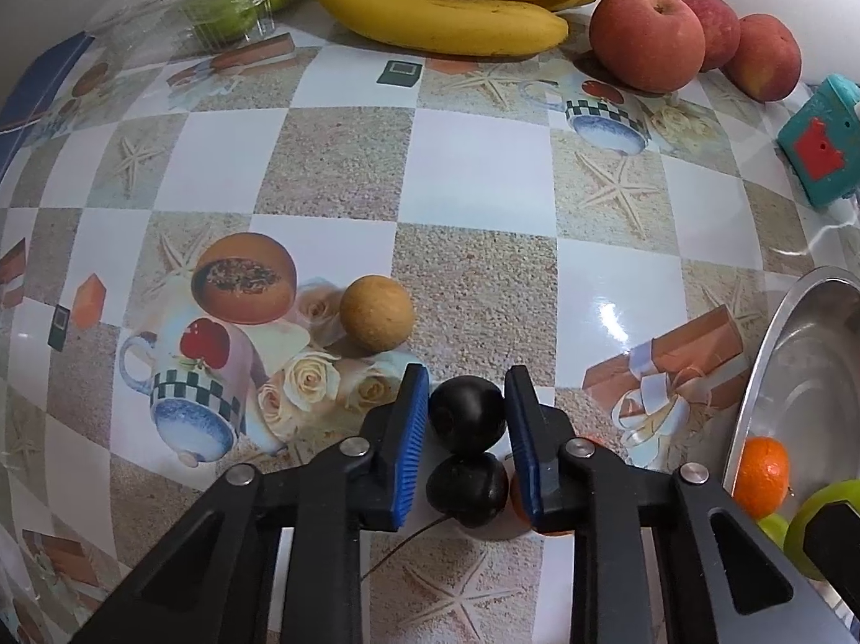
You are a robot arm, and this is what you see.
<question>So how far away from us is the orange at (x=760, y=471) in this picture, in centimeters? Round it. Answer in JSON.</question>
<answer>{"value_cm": 10}</answer>
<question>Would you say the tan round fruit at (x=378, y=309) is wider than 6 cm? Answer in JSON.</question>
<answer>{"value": false}</answer>
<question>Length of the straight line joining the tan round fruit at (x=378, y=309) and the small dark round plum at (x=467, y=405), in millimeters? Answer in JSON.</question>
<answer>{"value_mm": 42}</answer>
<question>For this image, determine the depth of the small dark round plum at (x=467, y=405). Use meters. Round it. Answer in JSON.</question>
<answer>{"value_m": 0.11}</answer>
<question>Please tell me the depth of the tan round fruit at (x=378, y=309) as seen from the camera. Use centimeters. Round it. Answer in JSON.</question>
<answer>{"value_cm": 12}</answer>
